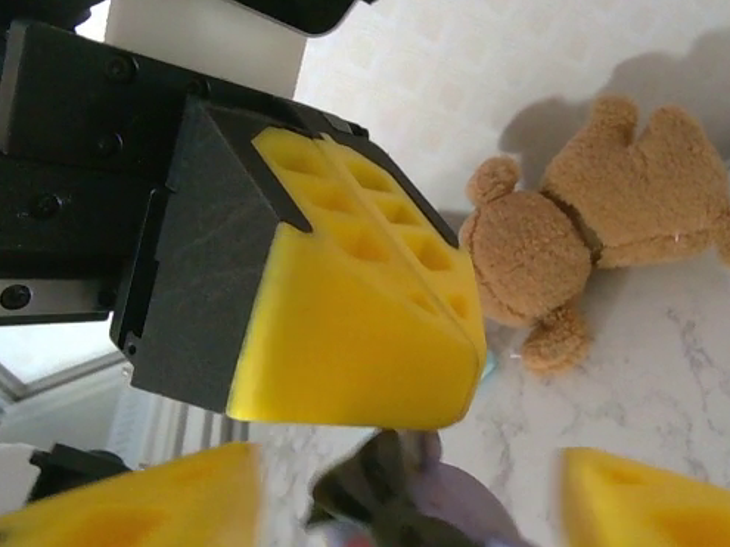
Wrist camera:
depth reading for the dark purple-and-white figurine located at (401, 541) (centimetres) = 8.3
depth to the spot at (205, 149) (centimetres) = 10.5
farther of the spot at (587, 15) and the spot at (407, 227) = spot at (587, 15)
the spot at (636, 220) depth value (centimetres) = 45.3
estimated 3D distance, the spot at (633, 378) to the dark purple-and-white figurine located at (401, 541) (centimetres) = 40.9
